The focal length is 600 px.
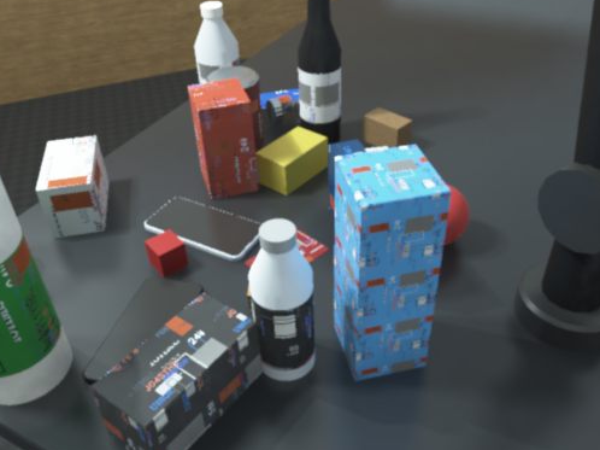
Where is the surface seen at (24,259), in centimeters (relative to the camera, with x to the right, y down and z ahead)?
(-23.0, 2.9, 50.3)

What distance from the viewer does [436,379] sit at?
1.844ft

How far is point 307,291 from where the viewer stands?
1.679 ft

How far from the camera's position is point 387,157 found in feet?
1.60

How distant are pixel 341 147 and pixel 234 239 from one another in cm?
16.7

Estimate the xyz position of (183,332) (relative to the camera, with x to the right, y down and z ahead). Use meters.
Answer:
(-0.101, 0.093, 0.524)

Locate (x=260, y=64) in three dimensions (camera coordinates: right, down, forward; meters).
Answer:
(-0.074, -0.302, 1.140)

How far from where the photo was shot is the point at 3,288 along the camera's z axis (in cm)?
48.6

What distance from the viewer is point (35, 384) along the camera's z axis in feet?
1.81

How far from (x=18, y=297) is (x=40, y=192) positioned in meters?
0.24

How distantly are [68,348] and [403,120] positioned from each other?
53.9 centimetres

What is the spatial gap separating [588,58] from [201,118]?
0.43 metres

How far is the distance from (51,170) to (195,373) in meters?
0.38

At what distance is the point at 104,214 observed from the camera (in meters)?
0.77

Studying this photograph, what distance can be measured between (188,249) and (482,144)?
0.46 m

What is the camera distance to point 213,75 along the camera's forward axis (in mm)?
847

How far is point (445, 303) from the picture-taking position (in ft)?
2.10

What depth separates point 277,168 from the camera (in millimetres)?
785
